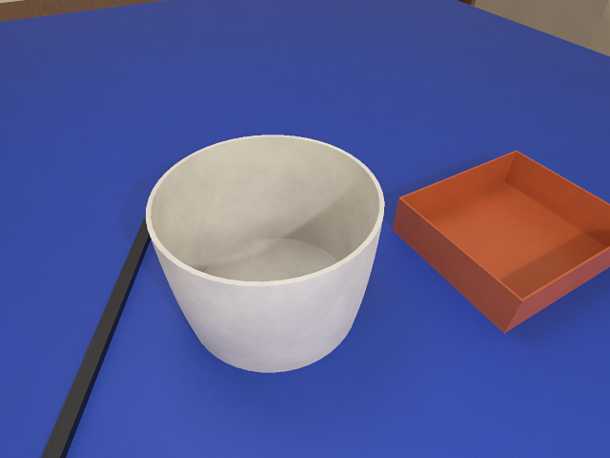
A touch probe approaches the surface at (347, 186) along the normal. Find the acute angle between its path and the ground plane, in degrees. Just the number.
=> 2
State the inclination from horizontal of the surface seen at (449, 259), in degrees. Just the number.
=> 90
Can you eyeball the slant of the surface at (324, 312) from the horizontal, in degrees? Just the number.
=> 87
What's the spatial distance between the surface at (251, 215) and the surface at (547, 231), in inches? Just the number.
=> 12
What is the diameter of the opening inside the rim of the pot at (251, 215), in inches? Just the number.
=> 6
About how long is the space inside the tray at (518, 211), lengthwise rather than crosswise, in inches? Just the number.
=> 6
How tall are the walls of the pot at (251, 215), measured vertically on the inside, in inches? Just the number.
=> 4
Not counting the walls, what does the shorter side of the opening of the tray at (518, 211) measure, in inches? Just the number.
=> 5
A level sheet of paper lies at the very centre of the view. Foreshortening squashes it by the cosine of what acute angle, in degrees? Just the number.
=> 47
